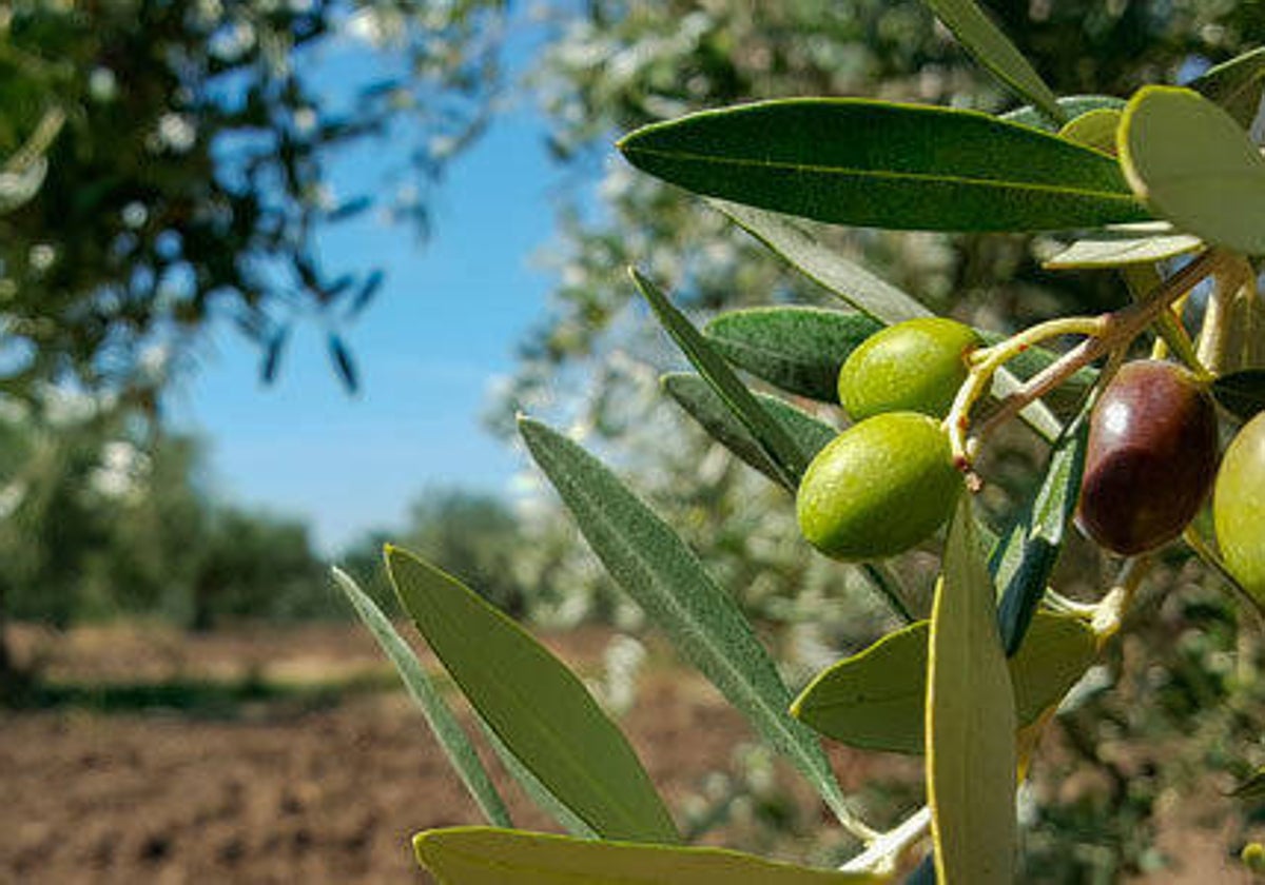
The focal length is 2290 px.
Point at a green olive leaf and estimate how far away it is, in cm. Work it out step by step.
Position in the image: (884, 166)
Opposite edges: (622, 140), (1131, 194)
Size in pixels = √((1131 − 622)² + (194 − 140)²) = 512 px
True size ≈ 5.5 cm
Depth = focal length × true size ÷ size in pixels = 2290 × 5.5 ÷ 512 = 24.6 cm
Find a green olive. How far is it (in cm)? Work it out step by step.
Position in the image: (878, 487)
Opposite edges: (805, 537), (948, 440)
Size in pixels = √((948 − 805)² + (537 − 440)²) = 173 px
True size ≈ 1.8 cm
Depth = focal length × true size ÷ size in pixels = 2290 × 1.8 ÷ 173 = 23.8 cm
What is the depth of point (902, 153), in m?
0.248
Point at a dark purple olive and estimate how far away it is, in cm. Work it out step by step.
Position in the image: (1147, 457)
Opposite edges: (1122, 554), (1172, 365)
Size in pixels = √((1172 − 1122)² + (554 − 365)²) = 196 px
True size ≈ 2.3 cm
Depth = focal length × true size ÷ size in pixels = 2290 × 2.3 ÷ 196 = 26.9 cm
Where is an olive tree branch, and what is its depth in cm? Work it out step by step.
Position in the image: (1102, 340)
Opposite edges: (962, 447), (1219, 254)
Size in pixels = √((1219 − 962)² + (447 − 254)²) = 321 px
True size ≈ 3.6 cm
Depth = focal length × true size ÷ size in pixels = 2290 × 3.6 ÷ 321 = 25.7 cm
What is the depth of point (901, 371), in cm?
25.8
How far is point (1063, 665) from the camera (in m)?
0.269
